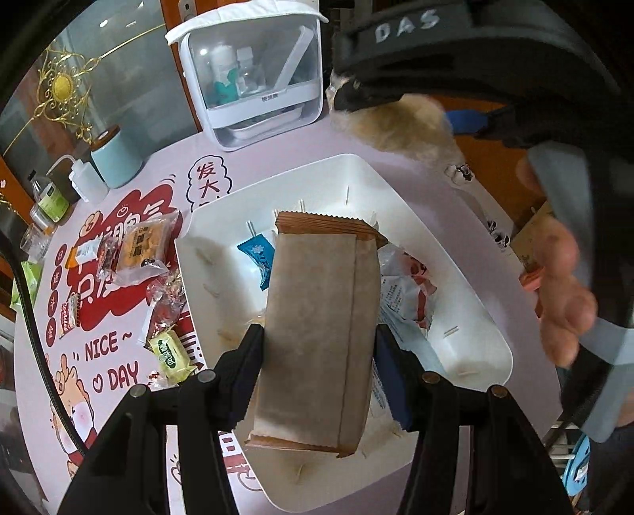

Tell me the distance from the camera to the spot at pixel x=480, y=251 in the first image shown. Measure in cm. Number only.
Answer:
31.7
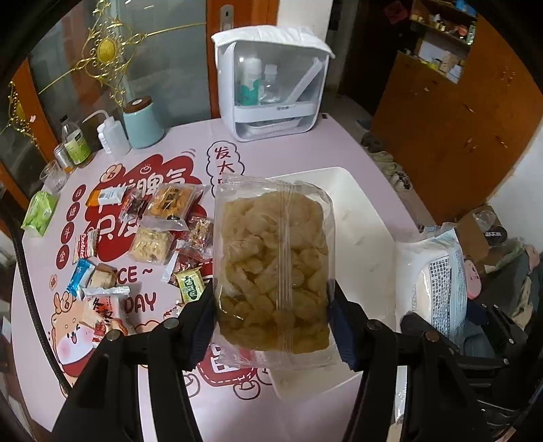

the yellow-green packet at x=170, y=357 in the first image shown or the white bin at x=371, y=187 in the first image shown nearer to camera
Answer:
yellow-green packet
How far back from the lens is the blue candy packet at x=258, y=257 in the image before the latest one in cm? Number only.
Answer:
29.3
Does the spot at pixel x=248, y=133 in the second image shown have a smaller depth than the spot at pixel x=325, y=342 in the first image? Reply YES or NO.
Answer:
NO
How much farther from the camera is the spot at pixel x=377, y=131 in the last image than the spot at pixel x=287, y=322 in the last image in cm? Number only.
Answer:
169.5
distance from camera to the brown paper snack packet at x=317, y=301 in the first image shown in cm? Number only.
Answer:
11.9
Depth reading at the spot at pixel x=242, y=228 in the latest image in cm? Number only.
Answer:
9.7
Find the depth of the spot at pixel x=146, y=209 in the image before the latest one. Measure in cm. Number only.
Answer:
37.9
